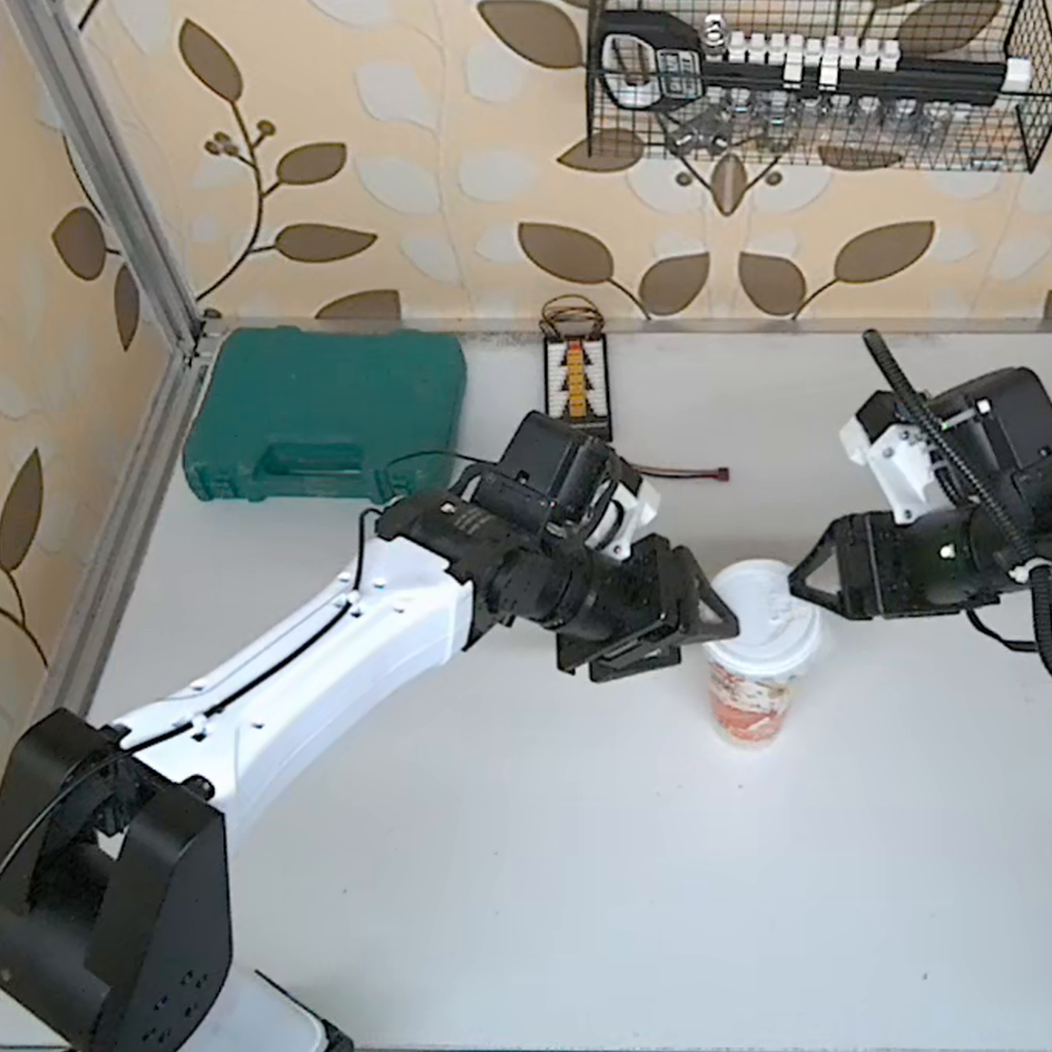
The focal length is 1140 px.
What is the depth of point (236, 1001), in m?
0.553
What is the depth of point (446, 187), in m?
1.141
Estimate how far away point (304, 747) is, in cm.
50.8
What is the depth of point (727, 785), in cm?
91.9
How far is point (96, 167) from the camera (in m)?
1.084
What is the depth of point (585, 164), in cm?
111.5
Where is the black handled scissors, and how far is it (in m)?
(664, 31), 0.818 m
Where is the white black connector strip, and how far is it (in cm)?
(765, 54), 83.1 cm
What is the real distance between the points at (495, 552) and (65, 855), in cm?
23.6
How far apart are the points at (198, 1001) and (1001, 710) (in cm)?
66.9
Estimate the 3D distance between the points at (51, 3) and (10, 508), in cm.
43.2
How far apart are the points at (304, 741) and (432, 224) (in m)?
0.756
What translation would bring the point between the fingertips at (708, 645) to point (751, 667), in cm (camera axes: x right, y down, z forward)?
3.0, 1.3, -1.3
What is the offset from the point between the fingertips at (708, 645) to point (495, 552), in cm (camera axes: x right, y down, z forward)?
-12.3, -8.7, -20.9
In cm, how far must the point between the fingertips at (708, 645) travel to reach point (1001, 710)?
29.1
